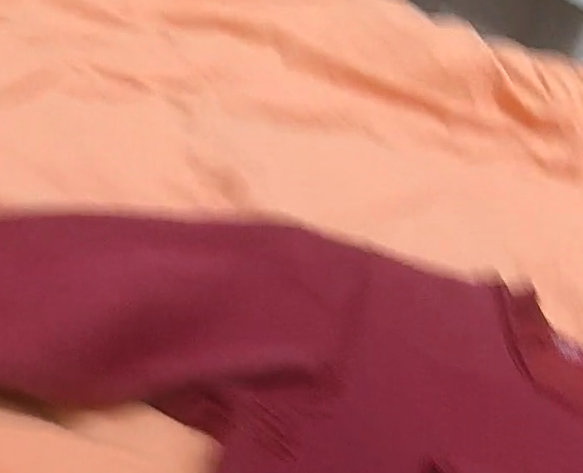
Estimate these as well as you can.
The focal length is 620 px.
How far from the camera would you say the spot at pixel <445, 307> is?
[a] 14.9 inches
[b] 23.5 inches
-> a
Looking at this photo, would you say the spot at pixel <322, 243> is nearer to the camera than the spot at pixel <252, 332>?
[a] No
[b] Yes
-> a
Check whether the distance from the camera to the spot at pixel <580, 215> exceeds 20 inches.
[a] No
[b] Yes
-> b
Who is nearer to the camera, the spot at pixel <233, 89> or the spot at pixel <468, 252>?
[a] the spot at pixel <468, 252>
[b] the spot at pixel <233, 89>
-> a
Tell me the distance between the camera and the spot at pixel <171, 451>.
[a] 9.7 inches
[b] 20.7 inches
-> a
